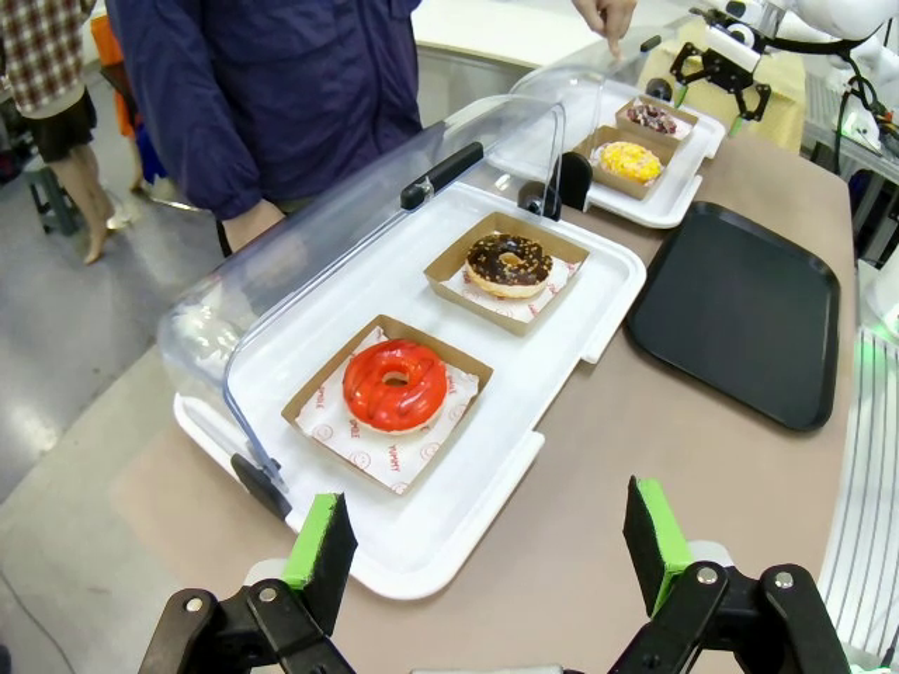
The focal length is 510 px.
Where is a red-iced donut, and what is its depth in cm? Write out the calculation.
Location: (395, 382)
Edges: (343, 386), (445, 386)
Size in the image = 445 - 343 = 102 px
True size ~ 8.8 cm
Depth = focal length * true size / size in the image = 510 * 8.8 / 102 = 44.0 cm
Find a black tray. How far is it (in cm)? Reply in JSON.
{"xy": [738, 308], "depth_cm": 55.2}
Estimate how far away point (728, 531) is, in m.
0.380
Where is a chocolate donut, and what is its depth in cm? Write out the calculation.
Location: (510, 266)
Edges: (467, 255), (548, 276)
Size in the image = sqrt((548 - 467)**2 + (276 - 255)**2) = 84 px
True size ~ 9.1 cm
Depth = focal length * true size / size in the image = 510 * 9.1 / 84 = 55.2 cm
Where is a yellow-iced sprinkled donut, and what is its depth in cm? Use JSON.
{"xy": [628, 160], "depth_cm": 69.0}
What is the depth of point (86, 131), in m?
1.687
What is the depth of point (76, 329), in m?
1.749
